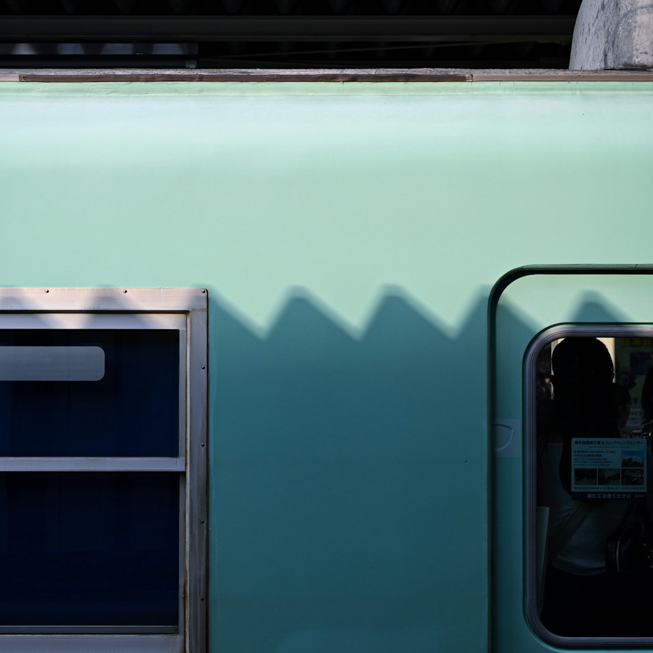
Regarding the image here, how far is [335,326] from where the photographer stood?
6.97 ft

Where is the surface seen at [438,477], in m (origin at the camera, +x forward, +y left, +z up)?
(2.11, -0.29, -0.40)

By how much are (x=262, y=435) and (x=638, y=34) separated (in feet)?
5.41

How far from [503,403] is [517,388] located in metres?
0.06

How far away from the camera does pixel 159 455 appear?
212 centimetres

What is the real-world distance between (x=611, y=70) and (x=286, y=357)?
130 centimetres

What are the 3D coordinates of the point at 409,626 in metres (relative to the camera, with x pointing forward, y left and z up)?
(2.10, -0.22, -0.79)

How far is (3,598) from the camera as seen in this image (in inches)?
83.8

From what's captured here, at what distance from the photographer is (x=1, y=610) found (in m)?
2.13

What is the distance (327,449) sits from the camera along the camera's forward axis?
2108mm

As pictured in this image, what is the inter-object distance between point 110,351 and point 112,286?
176 millimetres

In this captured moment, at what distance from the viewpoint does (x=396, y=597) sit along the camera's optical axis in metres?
2.10

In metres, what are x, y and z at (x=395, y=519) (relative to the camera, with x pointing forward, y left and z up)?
(2.11, -0.18, -0.51)

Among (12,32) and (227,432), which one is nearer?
(227,432)

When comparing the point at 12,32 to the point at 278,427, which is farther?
the point at 12,32

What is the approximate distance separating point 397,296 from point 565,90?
29.7 inches

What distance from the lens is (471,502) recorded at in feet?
6.94

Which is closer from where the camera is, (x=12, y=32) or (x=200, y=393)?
(x=200, y=393)

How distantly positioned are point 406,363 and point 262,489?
504 millimetres

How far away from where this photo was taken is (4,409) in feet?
6.95

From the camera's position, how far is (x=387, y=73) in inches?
89.1
